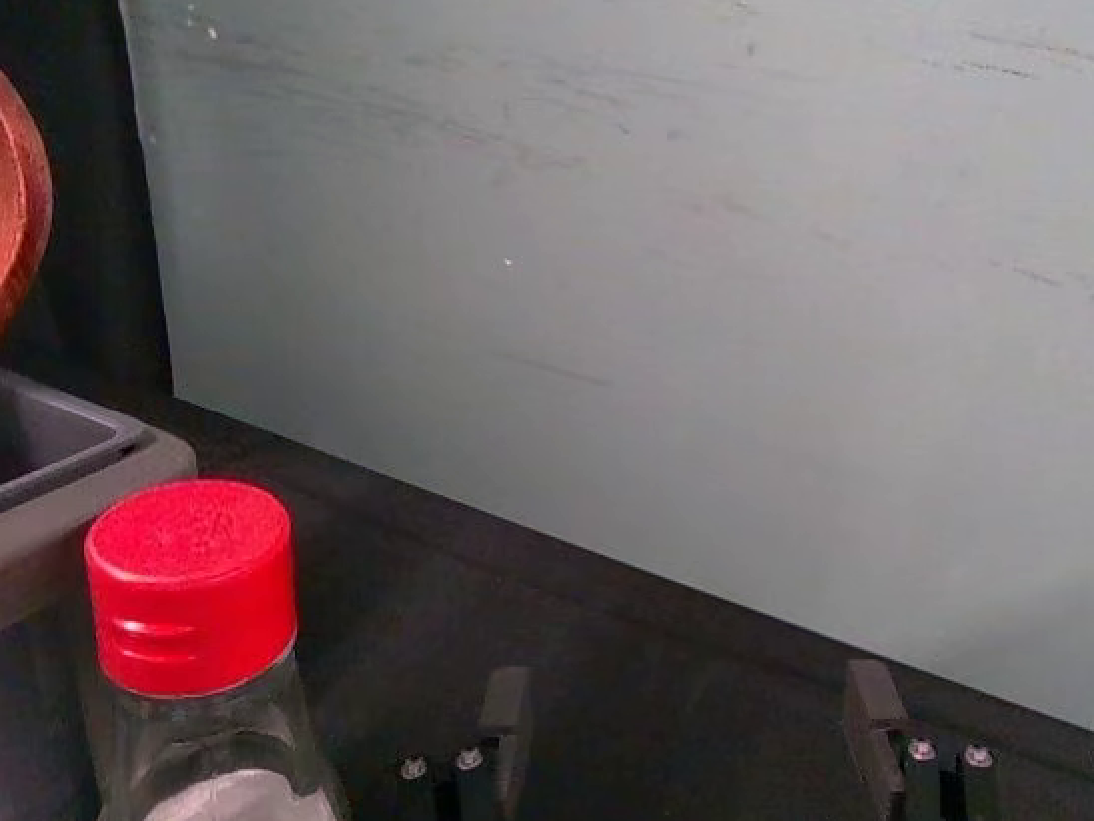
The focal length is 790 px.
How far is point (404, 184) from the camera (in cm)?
71.6
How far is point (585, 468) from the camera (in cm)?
77.3
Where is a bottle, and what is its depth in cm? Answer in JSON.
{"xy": [224, 790], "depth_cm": 13.6}
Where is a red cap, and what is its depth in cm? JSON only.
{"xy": [188, 560], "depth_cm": 11.6}
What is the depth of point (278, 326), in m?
0.83
